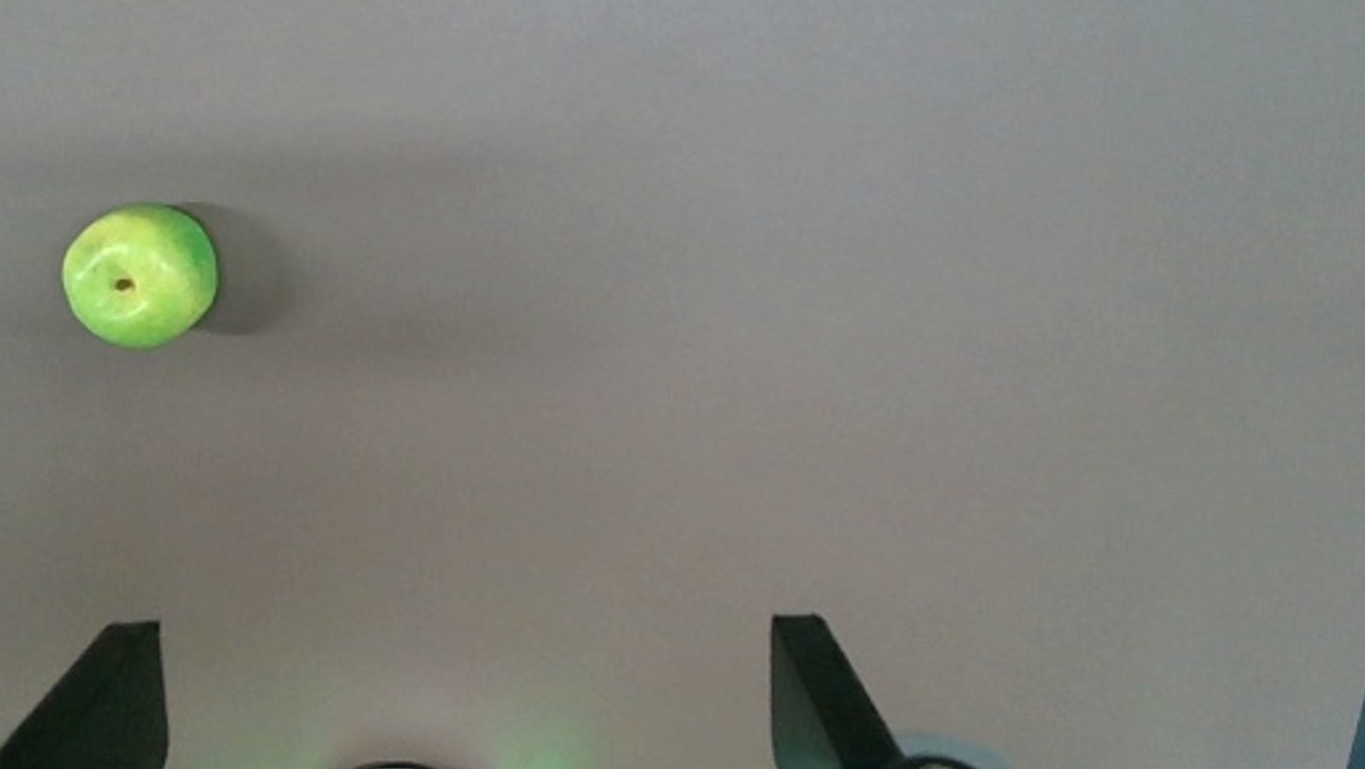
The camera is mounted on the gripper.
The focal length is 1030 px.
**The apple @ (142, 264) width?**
~3.2 inches

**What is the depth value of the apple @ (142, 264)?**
~22.2 inches

